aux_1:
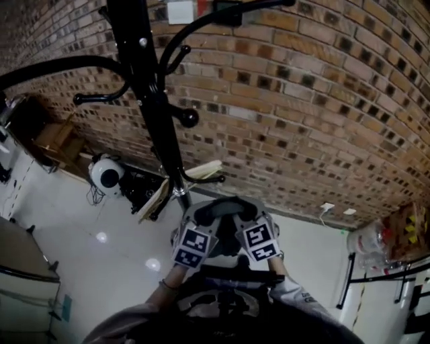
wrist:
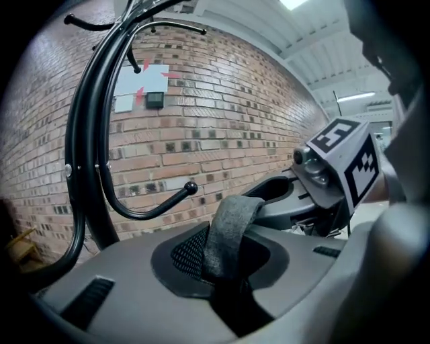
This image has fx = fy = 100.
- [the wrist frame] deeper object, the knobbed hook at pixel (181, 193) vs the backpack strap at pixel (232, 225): the knobbed hook
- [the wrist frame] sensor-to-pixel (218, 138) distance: 55.6 cm
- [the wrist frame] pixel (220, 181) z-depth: 57.3 cm
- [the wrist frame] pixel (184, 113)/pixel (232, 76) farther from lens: pixel (232, 76)
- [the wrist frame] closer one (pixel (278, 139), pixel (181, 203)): pixel (181, 203)
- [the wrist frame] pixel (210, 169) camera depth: 54.4 cm
